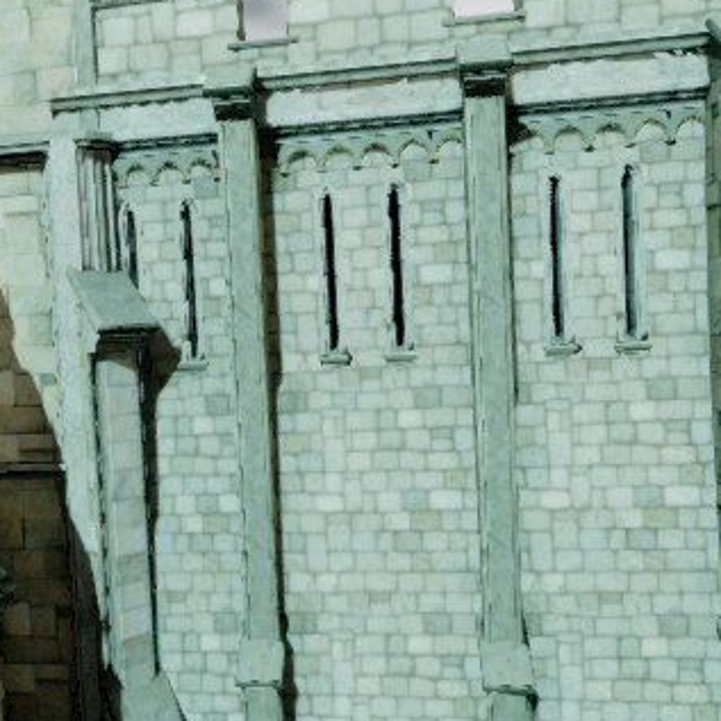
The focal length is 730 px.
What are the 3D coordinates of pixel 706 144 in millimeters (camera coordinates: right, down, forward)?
(4606, -2915, 10413)

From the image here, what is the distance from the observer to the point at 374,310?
1072cm

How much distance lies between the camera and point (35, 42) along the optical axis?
10.6 metres

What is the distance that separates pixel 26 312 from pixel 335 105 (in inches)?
220

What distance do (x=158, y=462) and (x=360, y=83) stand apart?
632cm

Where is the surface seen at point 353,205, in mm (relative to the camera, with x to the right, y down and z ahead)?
(-147, -2250, 10684)

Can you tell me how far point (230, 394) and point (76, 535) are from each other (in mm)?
3140

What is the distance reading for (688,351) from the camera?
10.6m

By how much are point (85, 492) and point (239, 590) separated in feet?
9.00

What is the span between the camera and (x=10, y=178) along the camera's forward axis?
35.0 ft

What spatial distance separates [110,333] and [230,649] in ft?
16.6

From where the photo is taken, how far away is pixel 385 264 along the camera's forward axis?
10695mm

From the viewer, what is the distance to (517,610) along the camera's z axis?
10236 mm

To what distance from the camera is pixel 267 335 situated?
10.6 metres

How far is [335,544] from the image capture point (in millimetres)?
10710

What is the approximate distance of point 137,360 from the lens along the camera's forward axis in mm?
10565

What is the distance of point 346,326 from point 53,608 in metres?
6.35

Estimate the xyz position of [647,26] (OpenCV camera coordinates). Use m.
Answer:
(3.76, -4.46, 10.22)
